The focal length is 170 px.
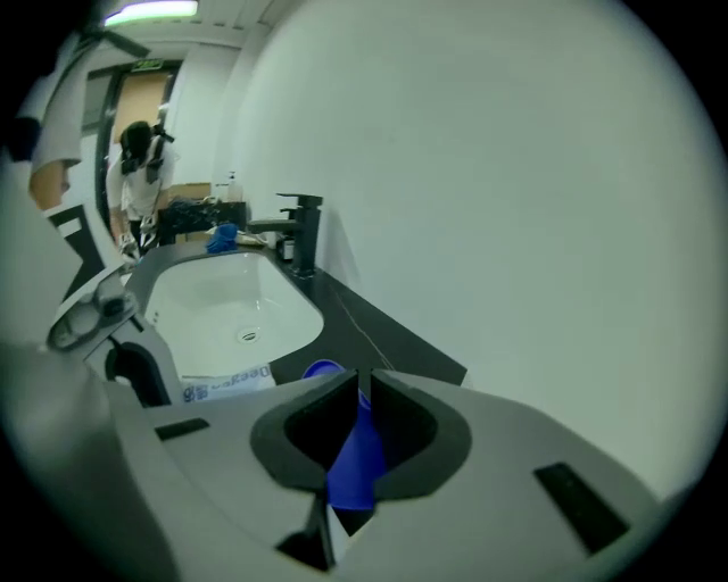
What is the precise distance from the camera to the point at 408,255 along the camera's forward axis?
0.853ft

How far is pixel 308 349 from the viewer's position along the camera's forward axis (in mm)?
214

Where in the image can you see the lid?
[355,455]

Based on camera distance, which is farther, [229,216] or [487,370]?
[229,216]

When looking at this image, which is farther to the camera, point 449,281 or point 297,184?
point 297,184

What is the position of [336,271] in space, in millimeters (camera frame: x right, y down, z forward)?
(-67, -41, 391)

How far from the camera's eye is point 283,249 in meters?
0.412

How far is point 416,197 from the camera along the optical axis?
0.750 feet

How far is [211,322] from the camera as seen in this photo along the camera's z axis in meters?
0.341

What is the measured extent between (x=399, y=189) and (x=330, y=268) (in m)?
0.237

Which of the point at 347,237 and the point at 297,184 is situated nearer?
the point at 347,237

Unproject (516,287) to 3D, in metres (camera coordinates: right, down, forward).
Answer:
(0.181, -0.002, 0.165)

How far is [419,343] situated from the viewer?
0.858 ft

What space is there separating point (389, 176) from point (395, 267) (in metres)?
0.151

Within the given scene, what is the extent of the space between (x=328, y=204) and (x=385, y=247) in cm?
18.6

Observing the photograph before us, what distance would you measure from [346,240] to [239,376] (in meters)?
0.297

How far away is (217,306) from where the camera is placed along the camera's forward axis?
1.281ft

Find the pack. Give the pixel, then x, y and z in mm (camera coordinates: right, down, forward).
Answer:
(228, 384), at (-120, 84, 114)

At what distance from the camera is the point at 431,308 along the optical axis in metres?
0.252
